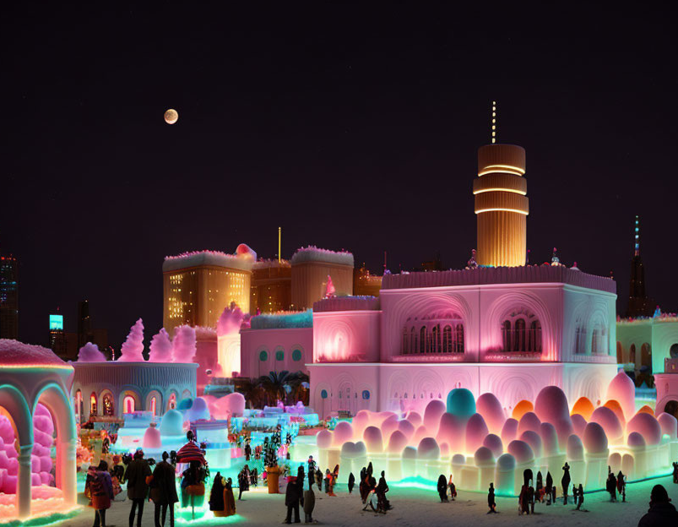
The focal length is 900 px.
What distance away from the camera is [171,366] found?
156ft

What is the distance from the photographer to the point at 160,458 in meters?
26.3

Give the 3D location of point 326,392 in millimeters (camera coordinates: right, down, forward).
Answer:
(-626, 6363, 44421)

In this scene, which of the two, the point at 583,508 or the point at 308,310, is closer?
the point at 583,508

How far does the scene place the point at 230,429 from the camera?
1504 inches

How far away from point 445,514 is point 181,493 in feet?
20.4

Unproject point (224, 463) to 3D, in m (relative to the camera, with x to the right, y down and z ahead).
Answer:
(-3.50, 6.09, 27.40)

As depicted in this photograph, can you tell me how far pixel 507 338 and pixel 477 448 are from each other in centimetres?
1506

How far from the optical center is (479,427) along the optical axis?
26.0m

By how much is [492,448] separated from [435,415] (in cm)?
330

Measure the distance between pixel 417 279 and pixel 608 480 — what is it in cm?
1911

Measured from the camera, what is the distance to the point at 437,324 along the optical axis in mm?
42015

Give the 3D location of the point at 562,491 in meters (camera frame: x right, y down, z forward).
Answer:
(6.18, 6.29, 24.90)

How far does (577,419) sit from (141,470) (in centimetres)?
1585

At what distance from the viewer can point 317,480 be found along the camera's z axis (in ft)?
82.2

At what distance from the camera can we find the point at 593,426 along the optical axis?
26606 millimetres

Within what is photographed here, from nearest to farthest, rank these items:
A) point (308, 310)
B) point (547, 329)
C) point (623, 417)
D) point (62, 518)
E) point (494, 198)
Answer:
point (62, 518) → point (623, 417) → point (547, 329) → point (494, 198) → point (308, 310)

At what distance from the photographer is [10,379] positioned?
677 inches

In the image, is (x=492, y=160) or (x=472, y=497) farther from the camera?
(x=492, y=160)

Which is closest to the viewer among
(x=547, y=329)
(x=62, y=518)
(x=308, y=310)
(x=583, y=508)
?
(x=62, y=518)

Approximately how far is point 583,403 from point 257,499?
1383cm

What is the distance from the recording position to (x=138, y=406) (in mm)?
46533

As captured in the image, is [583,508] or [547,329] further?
[547,329]
